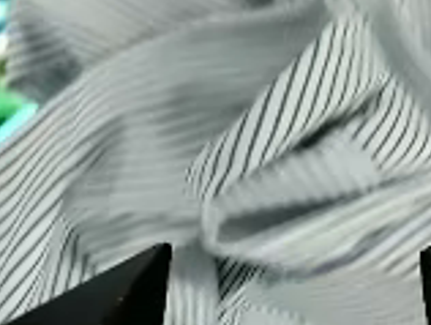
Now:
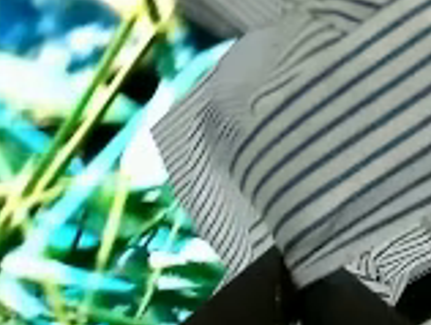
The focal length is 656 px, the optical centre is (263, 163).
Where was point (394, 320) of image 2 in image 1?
on the gripper
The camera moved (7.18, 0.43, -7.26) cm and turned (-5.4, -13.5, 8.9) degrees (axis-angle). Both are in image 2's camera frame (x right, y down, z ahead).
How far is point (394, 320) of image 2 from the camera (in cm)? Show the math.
In image 1: it moves with the camera, so can't triangulate
Depth by eye ≈ 12.1 cm
